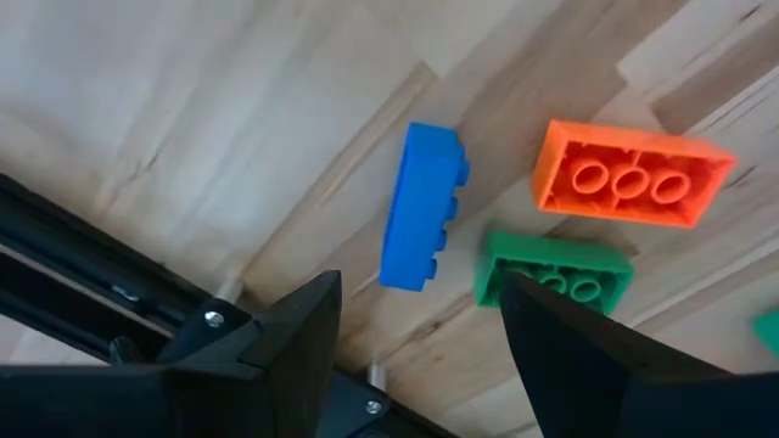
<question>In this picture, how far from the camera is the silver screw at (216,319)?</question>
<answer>It's about 0.199 m away.</answer>
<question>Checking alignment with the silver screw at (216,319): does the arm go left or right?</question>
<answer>Confirmed: left.</answer>
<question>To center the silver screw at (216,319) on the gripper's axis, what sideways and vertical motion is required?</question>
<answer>It's 0.100 m to the left and 0.059 m down.</answer>
